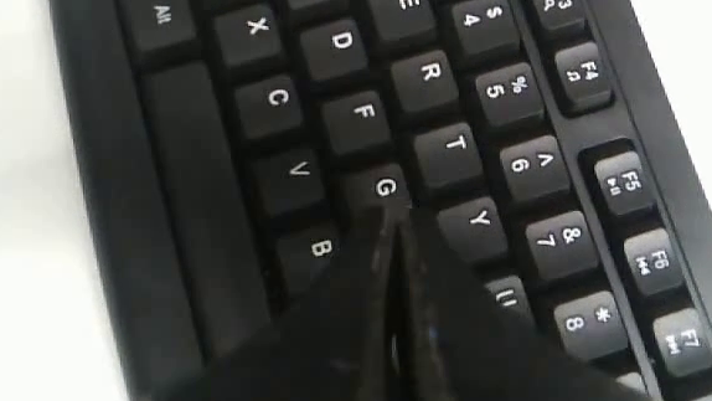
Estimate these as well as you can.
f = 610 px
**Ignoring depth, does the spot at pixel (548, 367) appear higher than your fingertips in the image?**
No.

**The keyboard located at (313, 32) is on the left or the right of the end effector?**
Left, judging by the image.

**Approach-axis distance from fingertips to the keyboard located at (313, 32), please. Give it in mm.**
That'd be 48 mm.

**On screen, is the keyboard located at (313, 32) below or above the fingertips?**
In the picture, the keyboard located at (313, 32) is above the fingertips.

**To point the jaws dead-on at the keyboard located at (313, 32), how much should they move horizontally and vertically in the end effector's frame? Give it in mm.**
The gripper should go 20 mm to the left and 40 mm up.

